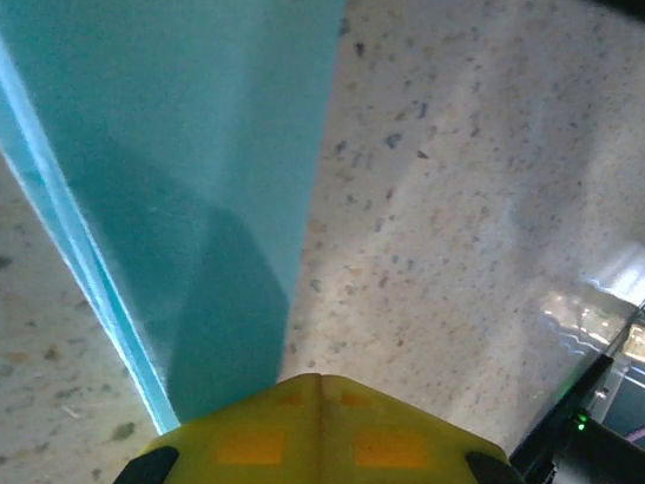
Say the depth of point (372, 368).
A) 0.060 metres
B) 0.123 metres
B) 0.123 metres

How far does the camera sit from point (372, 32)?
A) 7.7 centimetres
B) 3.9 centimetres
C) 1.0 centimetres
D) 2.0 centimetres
A) 7.7 centimetres

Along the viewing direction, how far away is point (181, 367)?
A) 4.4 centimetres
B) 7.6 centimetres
B) 7.6 centimetres

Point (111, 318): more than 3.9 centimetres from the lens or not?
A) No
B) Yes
B) Yes

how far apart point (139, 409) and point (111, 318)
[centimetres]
1.9 centimetres

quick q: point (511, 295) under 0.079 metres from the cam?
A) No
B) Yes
A) No

